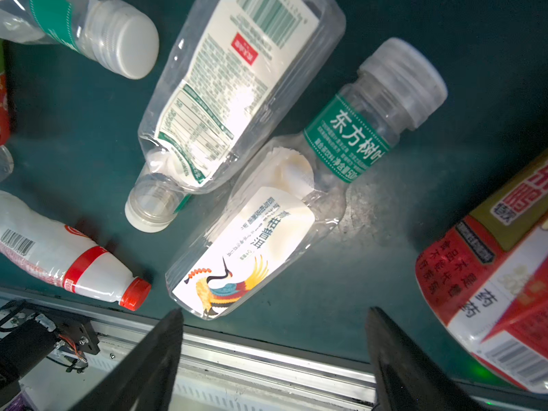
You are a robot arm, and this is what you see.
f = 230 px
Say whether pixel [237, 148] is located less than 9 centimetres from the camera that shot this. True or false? false
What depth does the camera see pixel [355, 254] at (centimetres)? 19.2
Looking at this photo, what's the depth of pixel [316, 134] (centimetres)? 11.8
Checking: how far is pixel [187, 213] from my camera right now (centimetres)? 22.5
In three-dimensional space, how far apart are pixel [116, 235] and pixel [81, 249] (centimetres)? 3.4
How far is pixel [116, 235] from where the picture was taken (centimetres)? 26.9
